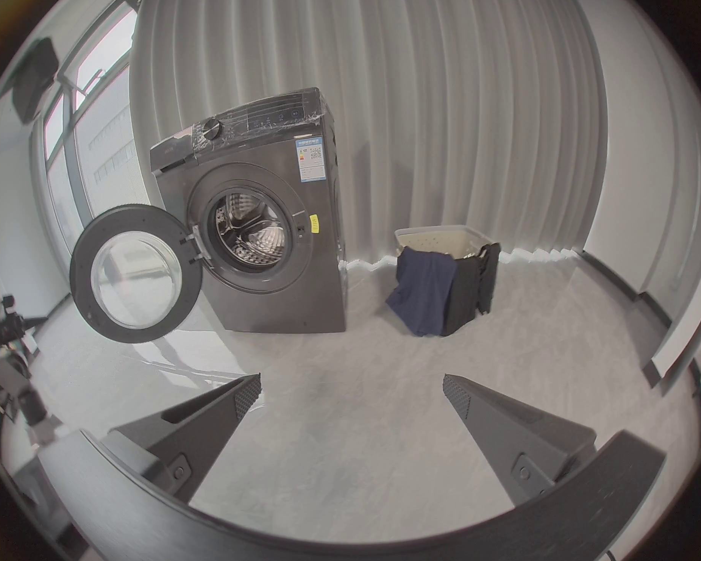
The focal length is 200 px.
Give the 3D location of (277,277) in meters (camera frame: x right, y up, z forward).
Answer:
(-0.257, 0.010, 0.666)

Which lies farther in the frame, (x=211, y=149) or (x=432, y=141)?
(x=432, y=141)

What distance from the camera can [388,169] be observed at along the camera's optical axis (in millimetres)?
1014

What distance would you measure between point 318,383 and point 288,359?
0.549ft

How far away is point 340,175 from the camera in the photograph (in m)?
0.980

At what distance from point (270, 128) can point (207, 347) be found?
934mm

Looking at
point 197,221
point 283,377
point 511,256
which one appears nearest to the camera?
point 197,221

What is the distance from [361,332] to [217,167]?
0.795 meters

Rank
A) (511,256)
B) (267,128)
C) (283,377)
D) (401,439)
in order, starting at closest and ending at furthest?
(267,128)
(401,439)
(283,377)
(511,256)

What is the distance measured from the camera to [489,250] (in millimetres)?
625

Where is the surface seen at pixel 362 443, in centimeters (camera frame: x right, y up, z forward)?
(3.7, -47.3, 47.2)

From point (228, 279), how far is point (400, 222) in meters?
0.961

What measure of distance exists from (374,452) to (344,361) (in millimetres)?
341

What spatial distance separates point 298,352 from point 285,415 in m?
0.259

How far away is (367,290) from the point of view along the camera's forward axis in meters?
1.078

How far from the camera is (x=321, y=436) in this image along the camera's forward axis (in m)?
0.496

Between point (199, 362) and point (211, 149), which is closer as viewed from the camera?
point (211, 149)

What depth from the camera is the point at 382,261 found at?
4.271ft

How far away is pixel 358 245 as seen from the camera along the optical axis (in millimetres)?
1257

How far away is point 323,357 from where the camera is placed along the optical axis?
742 millimetres

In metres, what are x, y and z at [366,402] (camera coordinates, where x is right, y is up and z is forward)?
(0.053, -0.397, 0.581)

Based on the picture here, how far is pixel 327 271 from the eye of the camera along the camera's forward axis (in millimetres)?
648

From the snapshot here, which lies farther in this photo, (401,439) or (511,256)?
(511,256)
